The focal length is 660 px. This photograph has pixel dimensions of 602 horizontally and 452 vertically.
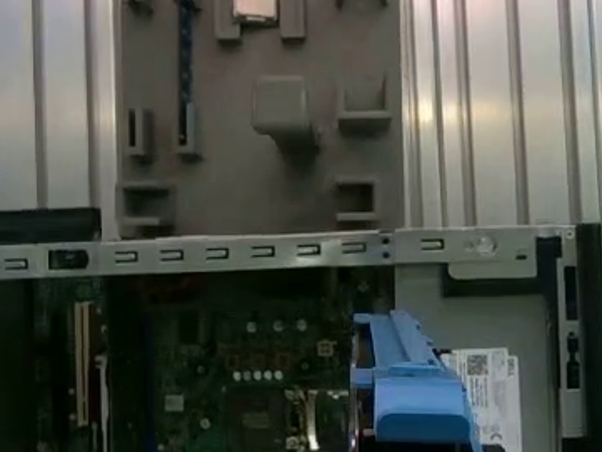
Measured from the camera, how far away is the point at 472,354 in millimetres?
327

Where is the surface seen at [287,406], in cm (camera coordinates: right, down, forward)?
(-0.9, 12.8, 47.2)

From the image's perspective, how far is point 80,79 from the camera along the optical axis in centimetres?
51.4

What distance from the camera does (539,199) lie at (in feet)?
1.58

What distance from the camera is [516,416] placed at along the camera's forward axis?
1.062 feet

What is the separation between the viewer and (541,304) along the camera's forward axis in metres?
0.32

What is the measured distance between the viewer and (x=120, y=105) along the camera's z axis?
50.5 cm

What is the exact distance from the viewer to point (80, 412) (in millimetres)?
476

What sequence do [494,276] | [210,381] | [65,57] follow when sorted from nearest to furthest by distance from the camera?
[494,276] → [210,381] → [65,57]

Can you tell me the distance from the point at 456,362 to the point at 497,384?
0.078ft

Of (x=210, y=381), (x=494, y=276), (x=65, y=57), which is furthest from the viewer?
(x=65, y=57)

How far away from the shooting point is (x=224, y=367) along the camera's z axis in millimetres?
478

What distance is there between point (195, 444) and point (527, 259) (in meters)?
0.28

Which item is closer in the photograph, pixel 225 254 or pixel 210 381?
pixel 225 254

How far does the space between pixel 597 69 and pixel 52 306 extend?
17.28 inches

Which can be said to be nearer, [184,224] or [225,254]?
[225,254]

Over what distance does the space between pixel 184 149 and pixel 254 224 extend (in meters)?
0.07

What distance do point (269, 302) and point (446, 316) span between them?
0.576 feet

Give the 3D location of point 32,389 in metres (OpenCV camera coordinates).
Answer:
(-0.189, 0.116, 0.486)

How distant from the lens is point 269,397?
0.47 meters

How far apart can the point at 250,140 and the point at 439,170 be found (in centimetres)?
14.2

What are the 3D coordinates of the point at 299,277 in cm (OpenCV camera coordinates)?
(0.0, 3.7, 47.5)

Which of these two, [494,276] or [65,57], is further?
[65,57]
